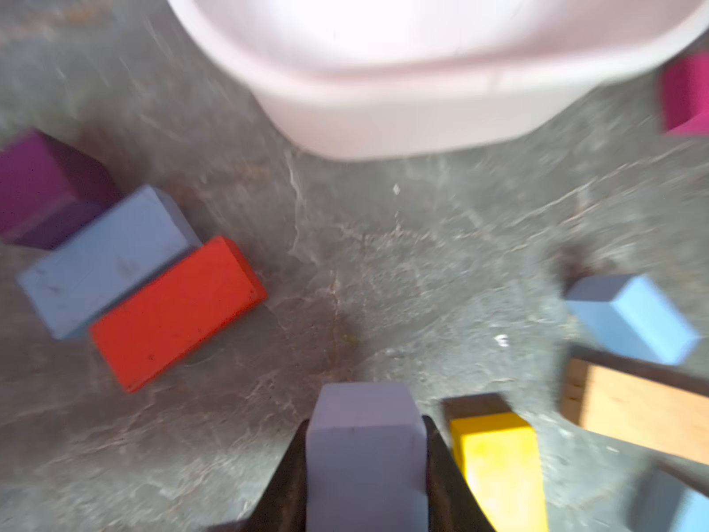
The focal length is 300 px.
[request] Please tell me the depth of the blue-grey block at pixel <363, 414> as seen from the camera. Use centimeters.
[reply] 8.1
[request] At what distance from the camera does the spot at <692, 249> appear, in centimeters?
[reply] 13.6
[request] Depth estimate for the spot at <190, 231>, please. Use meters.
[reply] 0.131
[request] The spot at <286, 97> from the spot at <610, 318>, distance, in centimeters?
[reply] 13.7
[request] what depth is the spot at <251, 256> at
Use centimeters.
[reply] 13.6
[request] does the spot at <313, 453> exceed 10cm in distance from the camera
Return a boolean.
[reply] false
